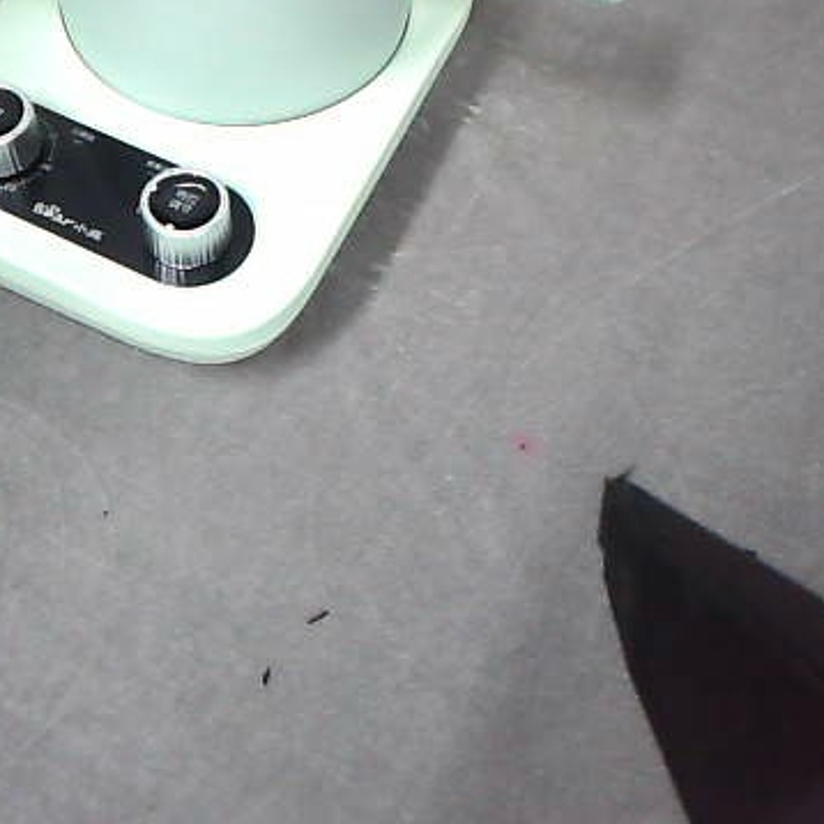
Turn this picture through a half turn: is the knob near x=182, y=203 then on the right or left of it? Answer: Right
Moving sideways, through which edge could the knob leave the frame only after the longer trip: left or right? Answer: Right
